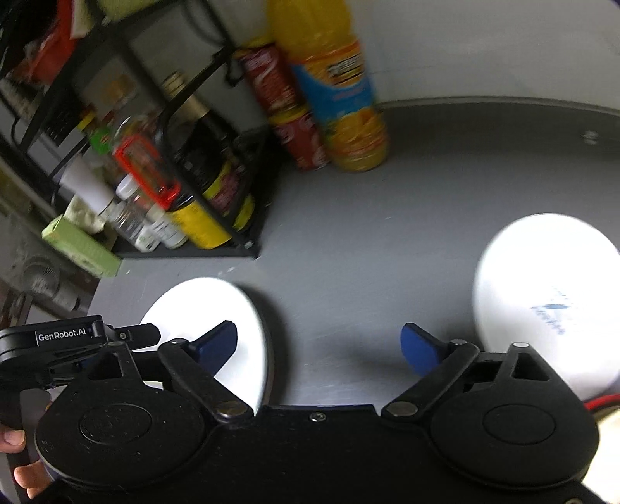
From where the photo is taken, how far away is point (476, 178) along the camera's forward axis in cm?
29.0

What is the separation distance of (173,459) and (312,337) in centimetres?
23.4

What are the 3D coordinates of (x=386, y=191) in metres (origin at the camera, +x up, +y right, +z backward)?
(0.075, 0.080, -0.325)

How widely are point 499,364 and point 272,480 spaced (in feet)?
0.24

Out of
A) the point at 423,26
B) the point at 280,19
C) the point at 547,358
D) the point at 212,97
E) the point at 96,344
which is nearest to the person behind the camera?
the point at 96,344

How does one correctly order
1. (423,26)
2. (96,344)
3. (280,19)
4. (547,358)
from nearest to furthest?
(96,344) < (547,358) < (280,19) < (423,26)

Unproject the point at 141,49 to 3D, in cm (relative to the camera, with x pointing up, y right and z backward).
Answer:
(31.1, -26.8, -28.6)

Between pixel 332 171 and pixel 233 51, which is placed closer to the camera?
pixel 233 51

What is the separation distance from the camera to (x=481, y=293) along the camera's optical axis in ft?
0.66

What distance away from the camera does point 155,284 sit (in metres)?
0.39

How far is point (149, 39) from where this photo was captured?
0.890ft

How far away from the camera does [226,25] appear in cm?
26.1

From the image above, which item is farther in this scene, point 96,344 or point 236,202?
point 236,202

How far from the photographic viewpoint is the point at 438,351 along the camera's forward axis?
91 mm

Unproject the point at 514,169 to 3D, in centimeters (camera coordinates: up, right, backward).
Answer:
(10.3, 23.5, -27.5)

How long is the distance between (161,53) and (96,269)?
40.5cm

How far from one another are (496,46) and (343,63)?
198 millimetres

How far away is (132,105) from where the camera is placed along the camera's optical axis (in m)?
0.21

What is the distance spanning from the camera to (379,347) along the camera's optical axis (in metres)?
0.24

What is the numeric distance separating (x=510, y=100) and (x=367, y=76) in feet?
0.66

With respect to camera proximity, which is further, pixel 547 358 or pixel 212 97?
pixel 212 97

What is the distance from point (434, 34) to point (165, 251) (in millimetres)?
477

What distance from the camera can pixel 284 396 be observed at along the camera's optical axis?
24.3cm
